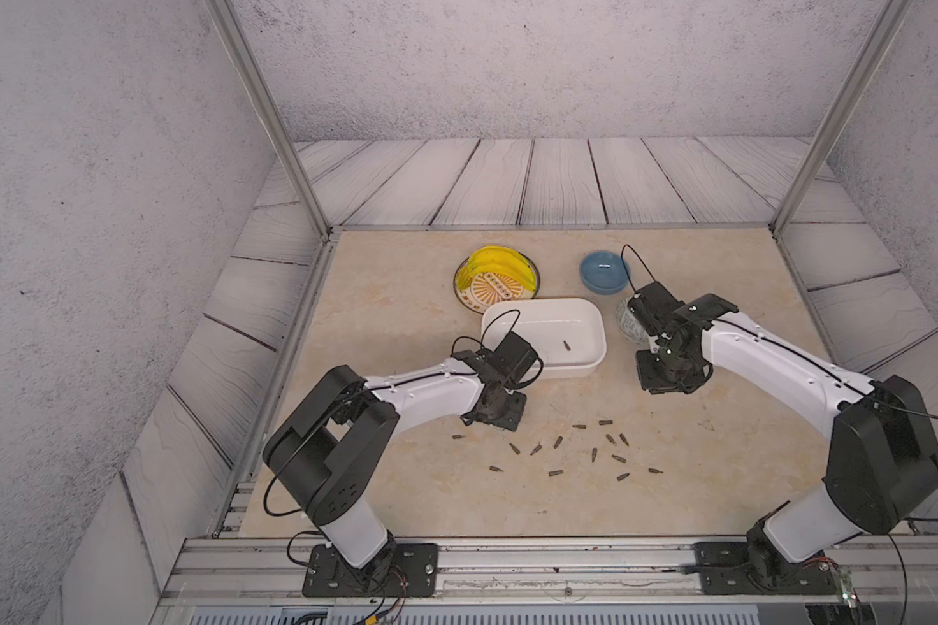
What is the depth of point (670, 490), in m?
0.82
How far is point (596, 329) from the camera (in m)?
0.99
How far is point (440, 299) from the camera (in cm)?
108.9
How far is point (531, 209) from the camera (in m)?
1.23
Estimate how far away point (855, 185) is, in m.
0.99
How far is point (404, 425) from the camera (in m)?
0.52
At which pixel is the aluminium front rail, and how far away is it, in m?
(888, 583), 0.739 m
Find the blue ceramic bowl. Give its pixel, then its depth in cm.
(603, 273), 112.0 cm
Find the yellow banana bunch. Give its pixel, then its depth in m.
(505, 259), 1.085 m
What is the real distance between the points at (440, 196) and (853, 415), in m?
0.96
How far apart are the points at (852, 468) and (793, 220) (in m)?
0.91
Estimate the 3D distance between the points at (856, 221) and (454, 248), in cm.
88.2
